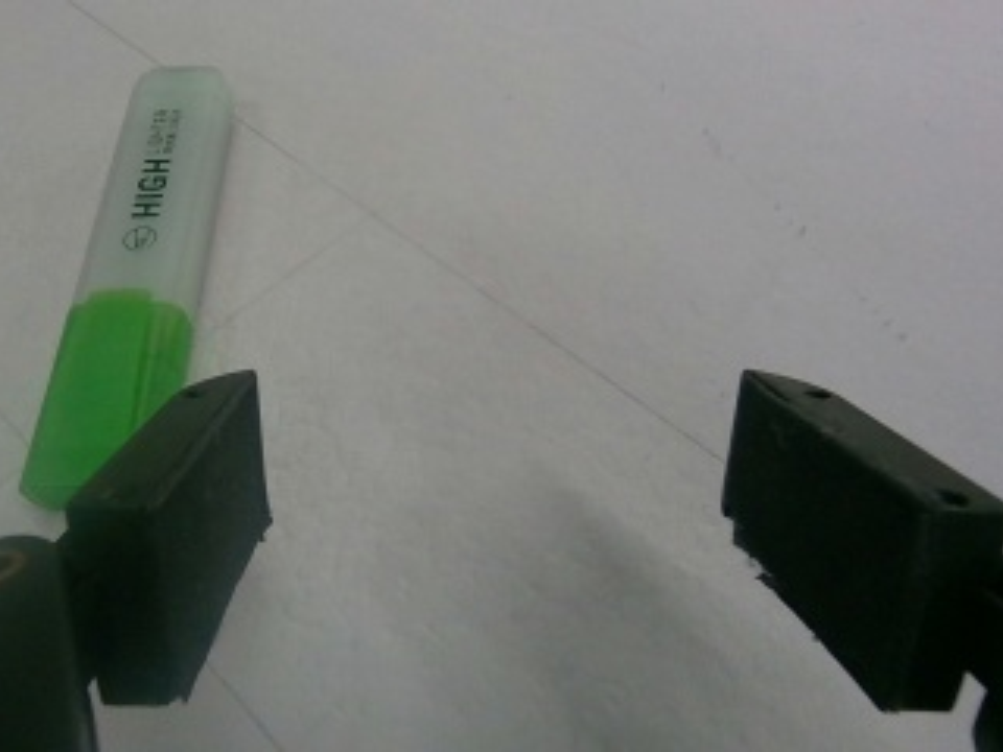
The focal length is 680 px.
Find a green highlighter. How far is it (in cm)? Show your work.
Location: (123, 352)
Edges: (82, 274), (194, 306)
Size in the image = sqrt((194 - 82)^2 + (306 - 274)^2) = 116 px
True size: about 2.3 cm
Distance from the camera = focal length * true size / size in the image = 680 * 2.3 / 116 = 13.5 cm
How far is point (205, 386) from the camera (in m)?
0.091
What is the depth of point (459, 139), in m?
0.186
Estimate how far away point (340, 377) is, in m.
0.145
